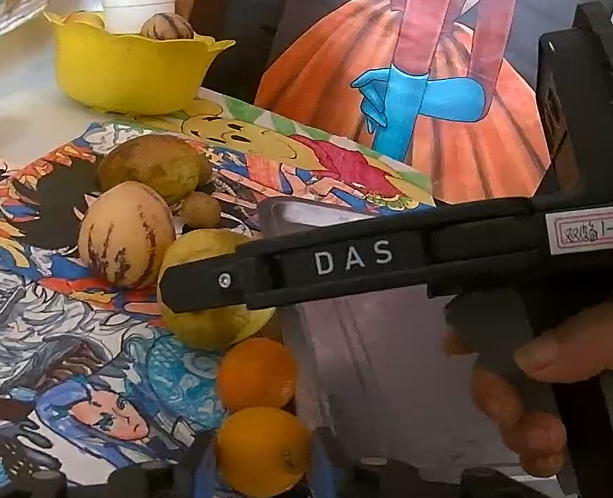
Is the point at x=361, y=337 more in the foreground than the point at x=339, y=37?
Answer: Yes
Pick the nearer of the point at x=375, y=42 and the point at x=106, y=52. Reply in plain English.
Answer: Should be the point at x=106, y=52.
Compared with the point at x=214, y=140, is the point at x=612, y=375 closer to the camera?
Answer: Yes
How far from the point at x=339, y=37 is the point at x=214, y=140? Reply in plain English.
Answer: ~43.9 cm
